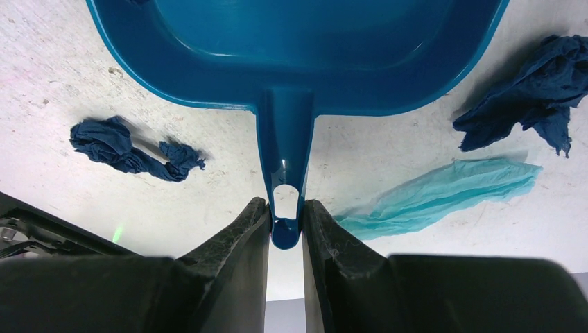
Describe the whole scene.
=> A glossy dustpan lies on a pale, speckled surface, with black gripper fingers at the end of its handle. Crumpled pieces of fabric-like material are scattered on both sides of it. A dark object is partly visible at the left edge.
Let me know the depth of the surface at [398, 95]. (in inches) Round it. Answer in JSON.
=> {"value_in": 4}
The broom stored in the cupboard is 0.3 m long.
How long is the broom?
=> 0.3 m
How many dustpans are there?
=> There is one dustpan.
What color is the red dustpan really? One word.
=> Blue
